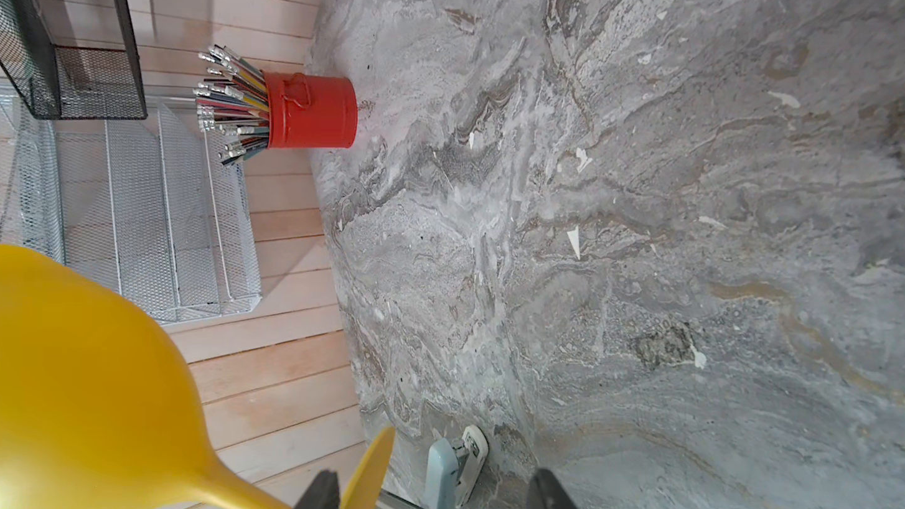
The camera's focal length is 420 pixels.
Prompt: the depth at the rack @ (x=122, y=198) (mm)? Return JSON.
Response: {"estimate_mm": 615}

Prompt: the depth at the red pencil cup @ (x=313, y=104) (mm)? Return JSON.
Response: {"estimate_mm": 540}

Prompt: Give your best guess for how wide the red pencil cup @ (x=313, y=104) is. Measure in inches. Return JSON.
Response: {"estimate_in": 4.3}

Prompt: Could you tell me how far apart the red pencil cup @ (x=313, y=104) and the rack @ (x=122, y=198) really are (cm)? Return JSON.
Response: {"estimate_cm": 32.7}

